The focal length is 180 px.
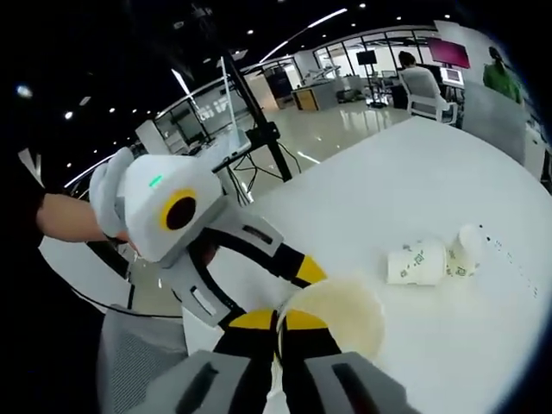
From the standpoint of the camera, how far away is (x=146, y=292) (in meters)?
1.731

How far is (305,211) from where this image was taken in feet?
1.350

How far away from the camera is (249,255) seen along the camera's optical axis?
0.154 m

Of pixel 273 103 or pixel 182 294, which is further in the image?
pixel 273 103

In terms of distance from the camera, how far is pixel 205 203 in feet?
0.362

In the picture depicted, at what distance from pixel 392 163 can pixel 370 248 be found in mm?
301

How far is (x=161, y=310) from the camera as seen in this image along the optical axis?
1444 mm

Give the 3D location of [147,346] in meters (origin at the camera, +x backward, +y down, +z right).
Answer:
(-0.213, 0.237, -0.246)

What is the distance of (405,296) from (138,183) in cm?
32.0

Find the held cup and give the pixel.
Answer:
(336, 315)

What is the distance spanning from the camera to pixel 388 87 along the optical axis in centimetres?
284.5

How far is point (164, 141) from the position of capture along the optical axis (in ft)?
14.950

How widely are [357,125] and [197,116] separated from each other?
4720mm

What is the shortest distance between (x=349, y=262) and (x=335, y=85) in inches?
200.01

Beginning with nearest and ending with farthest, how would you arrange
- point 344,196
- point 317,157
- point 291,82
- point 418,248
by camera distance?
point 418,248, point 344,196, point 317,157, point 291,82

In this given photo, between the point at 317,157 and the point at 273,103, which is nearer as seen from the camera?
the point at 317,157

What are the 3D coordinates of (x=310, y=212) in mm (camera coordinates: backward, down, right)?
(-404, -20, 75)

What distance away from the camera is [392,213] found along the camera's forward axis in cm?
31.0
